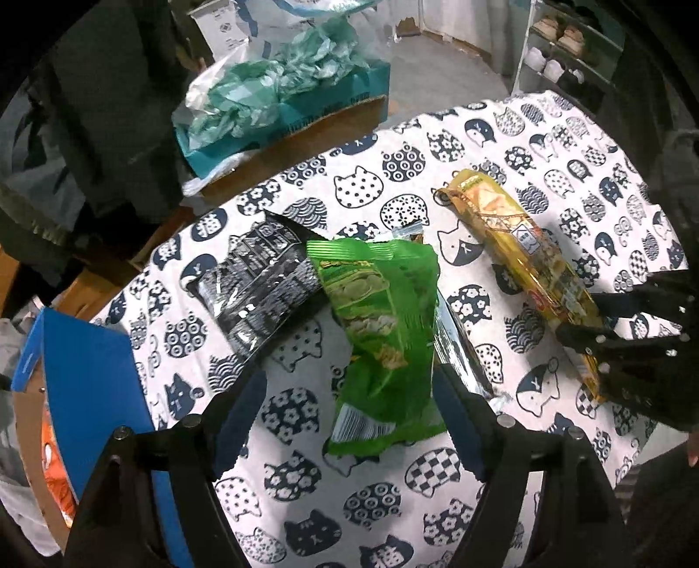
Question: What is the distance between the camera and pixel (540, 299)?
Answer: Looks like 156 millimeters.

Question: Looking at this photo, what's the depth of pixel (313, 376)?
Answer: 179 millimeters, roughly.

Question: At what distance from the camera does pixel (488, 318) appear?
Answer: 182 millimeters from the camera.

Question: How far is pixel (463, 256) from where the picture was taken?
Answer: 198 millimeters from the camera.

Question: Please report the distance between the lens and pixel (266, 430).
Answer: It's 163 millimeters away.

Question: Measure how far pixel (440, 155) and pixel (266, 430) are from each other.
Answer: I'd say 269 millimeters.

Question: What distance separates pixel (223, 153) from the camera?
Answer: Pixel (223, 153) sits about 297 millimeters away.

Question: At what distance from the camera does pixel (440, 155) appear?
Answer: About 213 millimeters from the camera.

